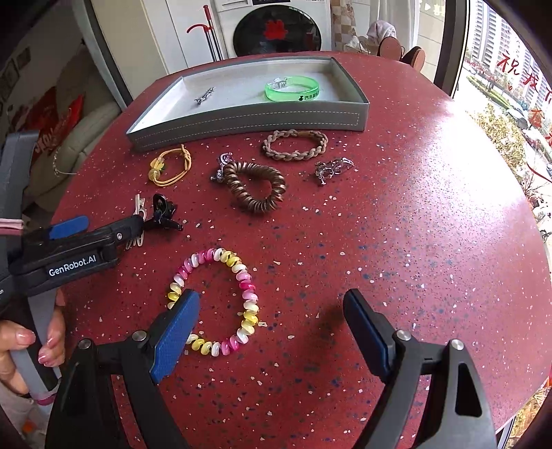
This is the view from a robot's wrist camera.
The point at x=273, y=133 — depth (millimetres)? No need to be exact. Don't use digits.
Two hundred eight millimetres

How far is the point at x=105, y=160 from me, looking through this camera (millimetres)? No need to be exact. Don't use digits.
Two hundred fifty-nine millimetres

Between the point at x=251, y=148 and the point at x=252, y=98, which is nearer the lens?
The point at x=251, y=148

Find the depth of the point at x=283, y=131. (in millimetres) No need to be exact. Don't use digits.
One hundred ninety-eight millimetres

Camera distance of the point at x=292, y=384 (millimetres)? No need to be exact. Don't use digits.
One hundred two millimetres

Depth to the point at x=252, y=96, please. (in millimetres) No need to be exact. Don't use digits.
Two hundred fifty-three millimetres

